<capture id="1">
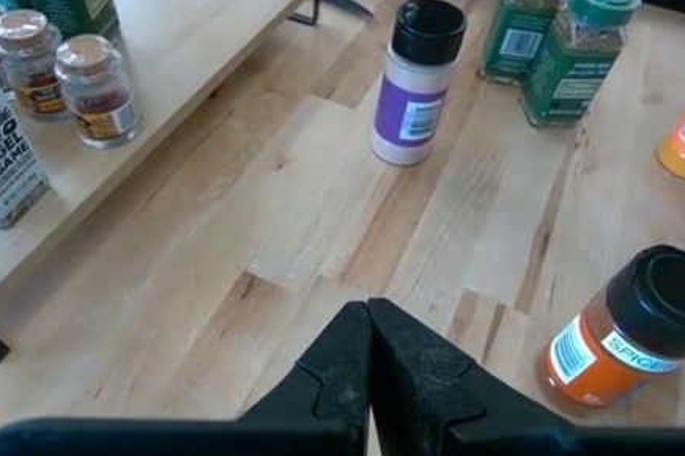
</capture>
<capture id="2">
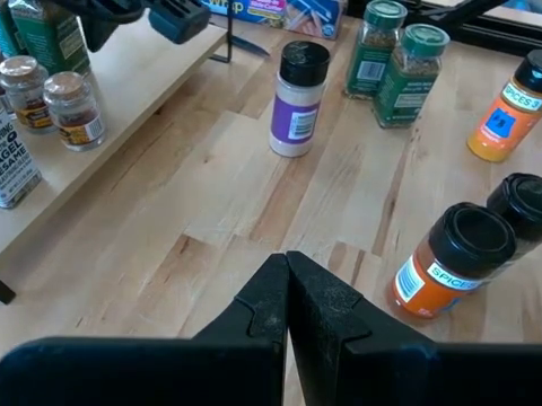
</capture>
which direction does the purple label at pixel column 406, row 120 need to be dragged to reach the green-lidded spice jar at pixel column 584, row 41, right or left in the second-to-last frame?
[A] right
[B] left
[A]
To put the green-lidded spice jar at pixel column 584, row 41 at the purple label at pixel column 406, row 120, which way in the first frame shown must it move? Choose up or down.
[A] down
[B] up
[A]
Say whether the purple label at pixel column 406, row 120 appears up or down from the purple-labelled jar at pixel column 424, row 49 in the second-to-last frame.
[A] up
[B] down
[B]
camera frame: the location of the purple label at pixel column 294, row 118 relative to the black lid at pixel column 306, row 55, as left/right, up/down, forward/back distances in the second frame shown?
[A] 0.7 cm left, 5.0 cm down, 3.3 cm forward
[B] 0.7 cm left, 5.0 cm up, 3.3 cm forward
[A]
